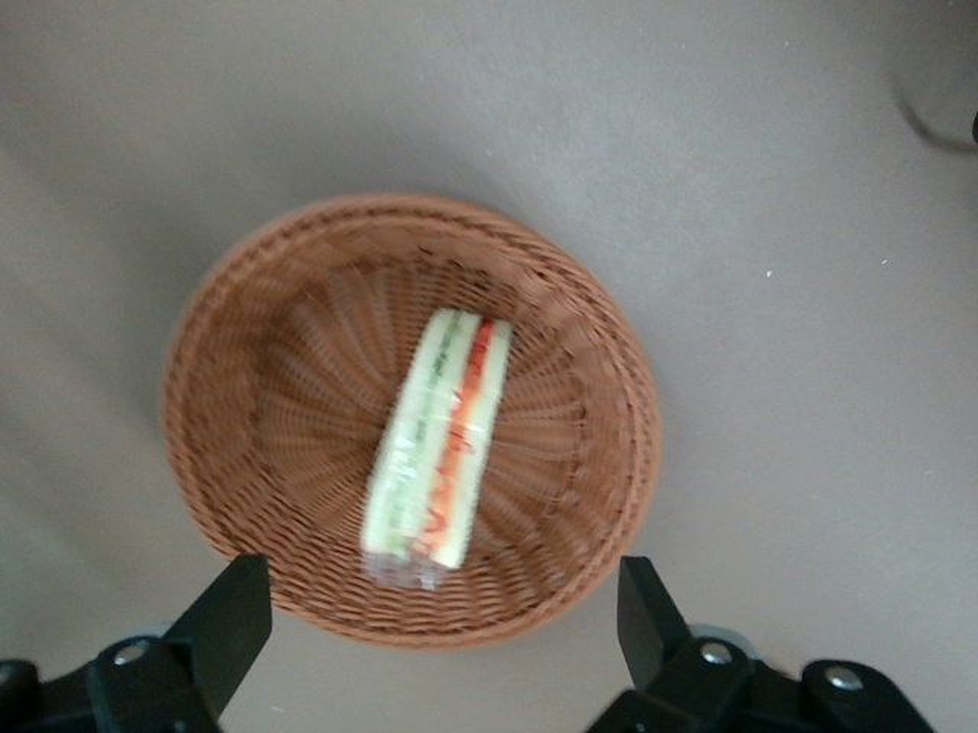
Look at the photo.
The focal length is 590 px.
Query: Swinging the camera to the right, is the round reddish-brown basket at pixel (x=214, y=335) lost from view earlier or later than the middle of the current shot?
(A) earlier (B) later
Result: (A) earlier
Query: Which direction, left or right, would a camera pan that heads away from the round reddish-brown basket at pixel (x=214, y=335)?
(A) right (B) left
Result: (A) right
